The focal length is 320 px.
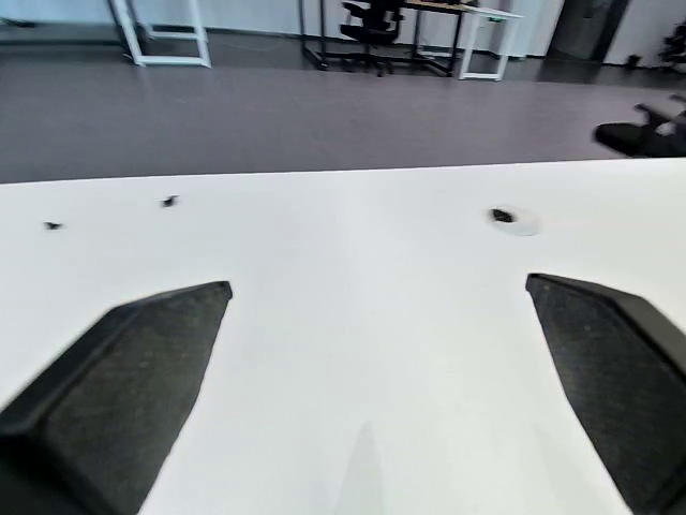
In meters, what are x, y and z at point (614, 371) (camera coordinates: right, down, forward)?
(0.053, 0.020, 0.065)

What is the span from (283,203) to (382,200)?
119 millimetres

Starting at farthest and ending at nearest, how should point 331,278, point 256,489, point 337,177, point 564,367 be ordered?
point 337,177 > point 331,278 > point 256,489 > point 564,367

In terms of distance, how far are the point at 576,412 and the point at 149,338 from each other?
0.314 ft

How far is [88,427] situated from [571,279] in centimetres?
10.5

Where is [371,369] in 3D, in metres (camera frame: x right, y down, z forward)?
(0.015, 0.068, 0.231)

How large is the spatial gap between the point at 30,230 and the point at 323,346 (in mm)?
304

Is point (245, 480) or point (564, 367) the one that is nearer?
point (564, 367)

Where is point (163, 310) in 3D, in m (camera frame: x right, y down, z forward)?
(-0.041, 0.008, 0.071)

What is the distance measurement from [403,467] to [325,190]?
0.30m

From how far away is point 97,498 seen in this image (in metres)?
0.05

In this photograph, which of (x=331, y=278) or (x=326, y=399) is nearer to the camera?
(x=326, y=399)

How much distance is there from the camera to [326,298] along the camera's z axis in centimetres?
27.6

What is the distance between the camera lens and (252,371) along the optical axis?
0.22m

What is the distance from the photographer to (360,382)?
0.734 feet

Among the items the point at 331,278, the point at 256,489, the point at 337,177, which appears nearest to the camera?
the point at 256,489

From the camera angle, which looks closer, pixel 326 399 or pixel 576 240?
pixel 326 399

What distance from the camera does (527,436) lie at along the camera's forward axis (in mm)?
204

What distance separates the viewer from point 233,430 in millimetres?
190

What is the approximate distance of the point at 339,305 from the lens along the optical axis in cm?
27.1

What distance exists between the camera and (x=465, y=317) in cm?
27.3

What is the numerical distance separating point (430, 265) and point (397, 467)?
0.18 m

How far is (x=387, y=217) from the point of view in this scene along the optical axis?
37.0cm
